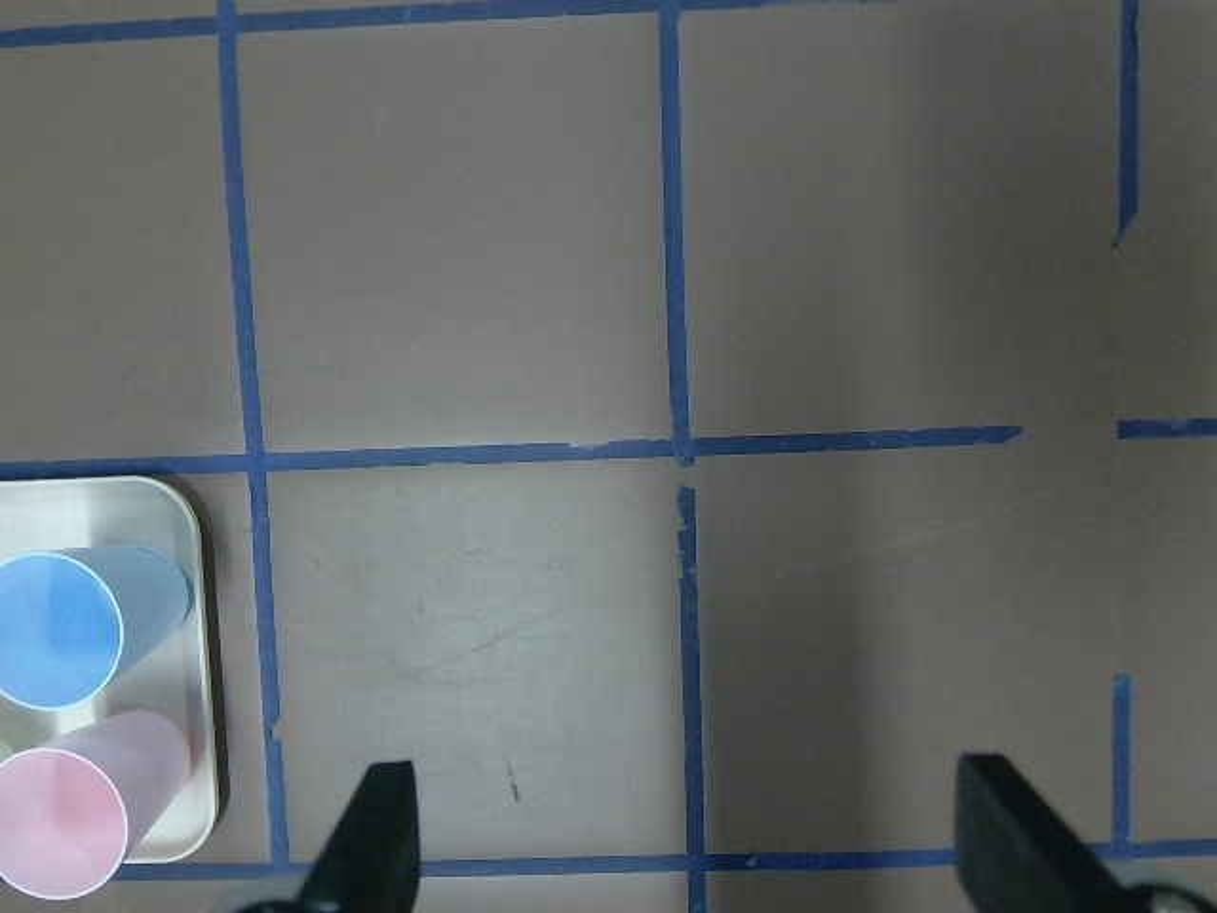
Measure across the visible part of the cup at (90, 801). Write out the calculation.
True size ≈ 7.1 cm
Edges: (65, 734), (115, 867)
Size in pixels = √((115 - 65)² + (867 - 734)²) = 142 px
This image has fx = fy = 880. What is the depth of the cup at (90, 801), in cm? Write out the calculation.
Distance from the camera = focal length × true size / size in pixels = 880 × 7.1 / 142 = 44.0 cm
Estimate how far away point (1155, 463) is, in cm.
48.4
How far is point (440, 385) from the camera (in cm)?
49.1
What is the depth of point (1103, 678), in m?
0.49
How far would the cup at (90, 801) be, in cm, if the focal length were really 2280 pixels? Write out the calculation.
Distance from the camera = focal length × true size / size in pixels = 2280 × 7.1 / 142 = 114.0 cm
